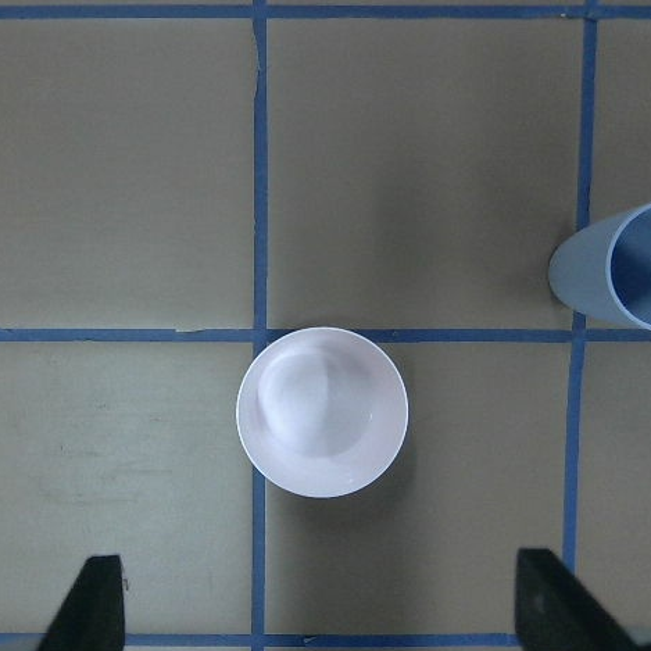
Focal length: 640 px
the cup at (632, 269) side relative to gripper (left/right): Right
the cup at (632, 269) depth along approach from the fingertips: 12.4 in
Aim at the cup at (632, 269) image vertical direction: Up
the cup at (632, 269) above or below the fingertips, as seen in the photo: Above
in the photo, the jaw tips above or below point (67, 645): Above
